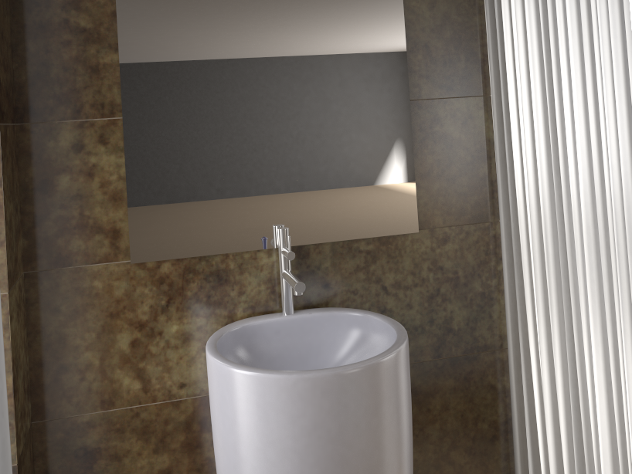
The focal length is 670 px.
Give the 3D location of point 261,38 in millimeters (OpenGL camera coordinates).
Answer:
(-141, 509, -1675)

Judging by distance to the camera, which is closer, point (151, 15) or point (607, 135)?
point (151, 15)

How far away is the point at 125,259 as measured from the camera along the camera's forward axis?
1685mm

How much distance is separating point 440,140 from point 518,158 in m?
0.23

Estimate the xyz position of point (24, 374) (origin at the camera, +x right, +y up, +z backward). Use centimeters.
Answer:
(-67, -31, -161)

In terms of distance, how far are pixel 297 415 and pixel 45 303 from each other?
689 millimetres

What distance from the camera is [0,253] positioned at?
55.8 inches

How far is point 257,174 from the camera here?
1.73m

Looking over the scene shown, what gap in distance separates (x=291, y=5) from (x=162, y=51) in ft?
1.18

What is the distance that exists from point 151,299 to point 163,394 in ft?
0.78

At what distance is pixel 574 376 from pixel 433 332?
43cm

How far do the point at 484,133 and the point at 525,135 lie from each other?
0.12 metres

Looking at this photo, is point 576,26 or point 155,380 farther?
point 576,26

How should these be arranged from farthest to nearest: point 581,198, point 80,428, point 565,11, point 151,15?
point 581,198 → point 565,11 → point 80,428 → point 151,15

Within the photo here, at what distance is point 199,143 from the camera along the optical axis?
5.51 feet

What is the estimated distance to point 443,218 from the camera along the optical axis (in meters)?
1.90

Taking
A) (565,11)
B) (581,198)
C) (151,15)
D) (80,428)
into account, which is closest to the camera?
(151,15)

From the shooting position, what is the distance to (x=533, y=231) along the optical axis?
1.93 m

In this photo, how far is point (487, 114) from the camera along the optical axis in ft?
6.19

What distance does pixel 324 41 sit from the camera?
5.64ft

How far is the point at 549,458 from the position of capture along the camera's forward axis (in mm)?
2044

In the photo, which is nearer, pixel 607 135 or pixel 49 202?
pixel 49 202

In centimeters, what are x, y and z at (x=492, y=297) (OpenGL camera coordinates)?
(49, -16, -197)
